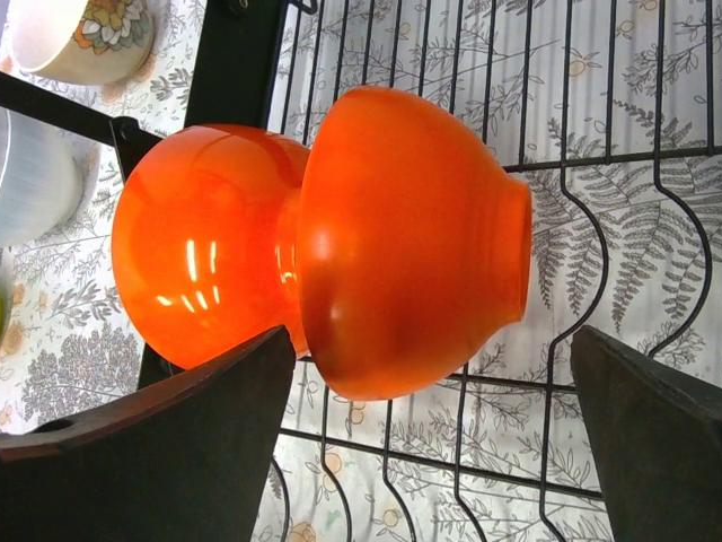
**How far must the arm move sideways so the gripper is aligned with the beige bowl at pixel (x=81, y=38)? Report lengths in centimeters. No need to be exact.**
25 centimeters left

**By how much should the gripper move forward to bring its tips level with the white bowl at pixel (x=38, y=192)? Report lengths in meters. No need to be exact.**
0.20 meters

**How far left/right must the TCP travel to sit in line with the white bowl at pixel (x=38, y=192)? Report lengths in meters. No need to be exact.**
0.30 meters left

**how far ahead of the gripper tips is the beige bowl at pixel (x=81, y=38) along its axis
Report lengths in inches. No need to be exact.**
10 inches

